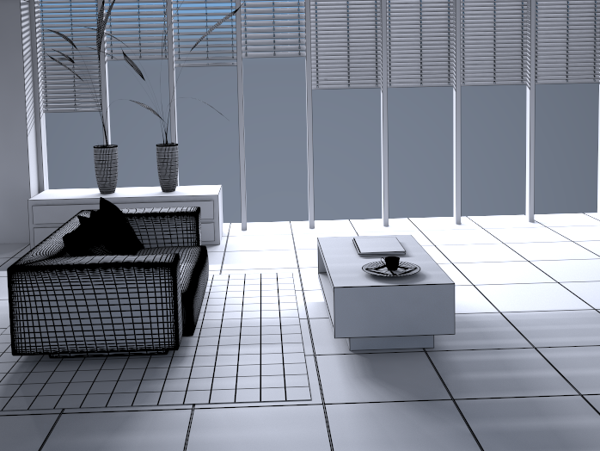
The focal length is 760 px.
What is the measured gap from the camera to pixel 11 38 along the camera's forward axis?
21.8ft

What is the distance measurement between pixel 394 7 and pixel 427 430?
4799mm

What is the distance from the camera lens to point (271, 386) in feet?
12.5

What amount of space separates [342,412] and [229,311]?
1.58 meters

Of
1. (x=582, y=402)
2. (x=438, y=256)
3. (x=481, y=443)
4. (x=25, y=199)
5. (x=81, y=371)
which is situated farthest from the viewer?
(x=25, y=199)

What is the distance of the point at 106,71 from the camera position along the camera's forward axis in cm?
703

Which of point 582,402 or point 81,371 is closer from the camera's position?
point 582,402

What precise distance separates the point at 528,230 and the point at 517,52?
68.2 inches

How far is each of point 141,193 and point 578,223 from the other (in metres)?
4.17

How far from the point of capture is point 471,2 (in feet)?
23.5

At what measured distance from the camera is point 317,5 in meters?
7.08

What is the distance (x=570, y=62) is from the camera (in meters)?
7.32

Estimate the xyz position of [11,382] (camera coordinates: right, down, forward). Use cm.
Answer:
(-146, 79, 392)

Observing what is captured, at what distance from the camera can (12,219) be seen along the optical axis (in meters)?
6.98

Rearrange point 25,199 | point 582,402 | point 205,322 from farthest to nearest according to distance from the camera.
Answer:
point 25,199 → point 205,322 → point 582,402

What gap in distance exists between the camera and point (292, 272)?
586 centimetres

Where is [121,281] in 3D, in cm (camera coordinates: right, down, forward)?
(-94, 29, 403)

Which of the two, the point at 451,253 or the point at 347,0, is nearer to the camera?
the point at 451,253

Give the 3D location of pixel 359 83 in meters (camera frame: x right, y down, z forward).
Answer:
(0.58, -1.37, 7.26)

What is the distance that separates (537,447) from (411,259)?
1.60 m

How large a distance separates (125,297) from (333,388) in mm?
1186

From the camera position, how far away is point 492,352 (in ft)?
13.8

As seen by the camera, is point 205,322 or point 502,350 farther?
point 205,322
